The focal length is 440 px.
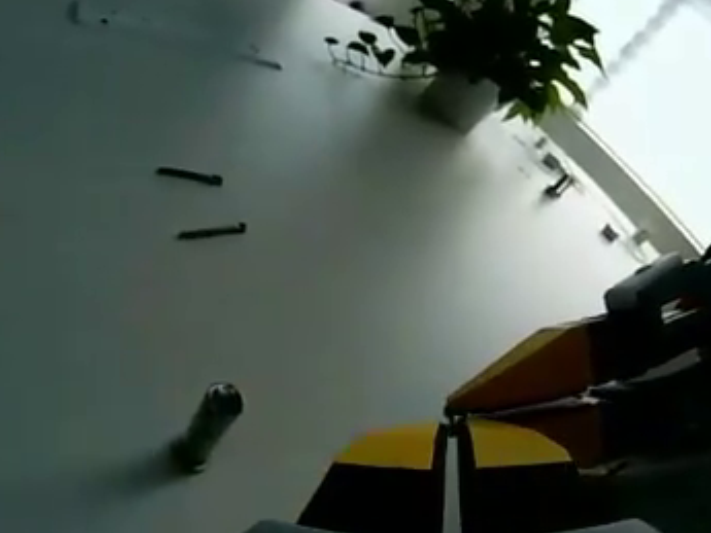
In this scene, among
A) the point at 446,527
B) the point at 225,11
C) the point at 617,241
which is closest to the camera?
the point at 446,527

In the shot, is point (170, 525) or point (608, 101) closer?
point (170, 525)

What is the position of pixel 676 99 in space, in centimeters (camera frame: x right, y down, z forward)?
(170.2, -89.7, 176.0)

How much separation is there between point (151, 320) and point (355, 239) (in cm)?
19.8

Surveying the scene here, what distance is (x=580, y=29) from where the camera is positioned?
0.64 meters

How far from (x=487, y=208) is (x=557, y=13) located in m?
0.43

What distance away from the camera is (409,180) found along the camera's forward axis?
51.9 cm

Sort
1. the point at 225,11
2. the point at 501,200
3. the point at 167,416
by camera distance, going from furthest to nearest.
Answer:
the point at 501,200 > the point at 225,11 > the point at 167,416

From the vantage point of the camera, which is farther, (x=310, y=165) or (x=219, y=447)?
(x=310, y=165)

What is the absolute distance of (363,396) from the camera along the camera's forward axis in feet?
0.85

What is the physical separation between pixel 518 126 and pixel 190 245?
1.41 metres

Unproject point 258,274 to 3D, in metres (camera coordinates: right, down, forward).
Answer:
(-0.064, 0.006, 0.283)

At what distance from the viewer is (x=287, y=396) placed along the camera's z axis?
232 millimetres

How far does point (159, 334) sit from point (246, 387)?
0.05 metres

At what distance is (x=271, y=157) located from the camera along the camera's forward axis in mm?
383

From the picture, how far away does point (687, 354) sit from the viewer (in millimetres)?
120

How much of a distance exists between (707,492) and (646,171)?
2304 mm

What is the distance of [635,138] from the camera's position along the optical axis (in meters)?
1.96

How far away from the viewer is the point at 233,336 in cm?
24.0

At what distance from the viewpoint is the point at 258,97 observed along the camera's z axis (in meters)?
0.45

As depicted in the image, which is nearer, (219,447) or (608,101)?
(219,447)

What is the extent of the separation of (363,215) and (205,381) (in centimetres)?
24.1

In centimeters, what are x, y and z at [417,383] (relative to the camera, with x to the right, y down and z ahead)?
(4.0, 8.1, 29.2)
